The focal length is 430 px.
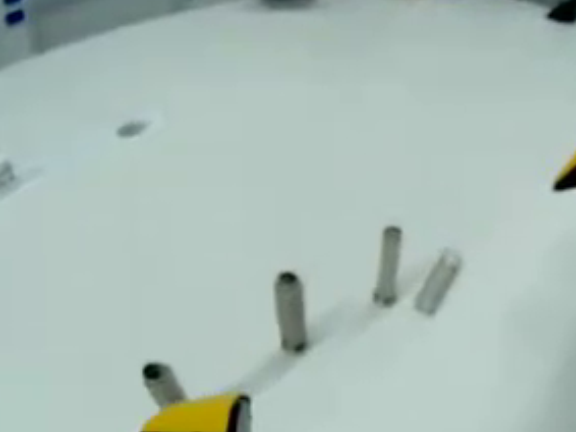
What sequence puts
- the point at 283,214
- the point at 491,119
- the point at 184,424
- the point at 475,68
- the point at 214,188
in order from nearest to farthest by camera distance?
the point at 184,424 → the point at 283,214 → the point at 214,188 → the point at 491,119 → the point at 475,68

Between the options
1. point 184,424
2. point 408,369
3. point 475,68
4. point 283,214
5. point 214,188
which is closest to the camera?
point 184,424

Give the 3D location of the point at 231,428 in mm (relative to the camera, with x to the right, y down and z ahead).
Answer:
(-16, 48, 92)

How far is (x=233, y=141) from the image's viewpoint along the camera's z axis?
453 mm

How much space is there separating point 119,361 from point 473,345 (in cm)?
22.3

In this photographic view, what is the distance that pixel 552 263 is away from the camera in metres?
0.29

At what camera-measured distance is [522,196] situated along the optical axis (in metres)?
0.36

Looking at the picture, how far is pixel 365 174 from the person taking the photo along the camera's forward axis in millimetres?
397

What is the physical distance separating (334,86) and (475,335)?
41.2cm

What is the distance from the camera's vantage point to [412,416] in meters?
0.21

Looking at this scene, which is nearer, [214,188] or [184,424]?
[184,424]

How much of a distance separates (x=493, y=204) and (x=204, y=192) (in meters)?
0.26

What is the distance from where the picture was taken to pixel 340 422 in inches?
8.37

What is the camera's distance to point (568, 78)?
63.8 cm

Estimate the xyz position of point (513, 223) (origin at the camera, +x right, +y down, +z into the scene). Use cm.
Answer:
(19.0, 0.7, 33.0)

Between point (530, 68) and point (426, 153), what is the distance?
0.44m

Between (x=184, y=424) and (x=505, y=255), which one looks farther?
(x=505, y=255)

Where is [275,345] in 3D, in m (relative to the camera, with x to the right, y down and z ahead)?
(-0.010, 0.078, 0.257)

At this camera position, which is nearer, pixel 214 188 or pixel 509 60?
pixel 214 188

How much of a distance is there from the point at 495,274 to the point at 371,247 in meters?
0.10

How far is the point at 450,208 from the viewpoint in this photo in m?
0.35

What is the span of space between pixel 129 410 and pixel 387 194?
0.881 feet

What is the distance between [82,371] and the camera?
0.797 ft
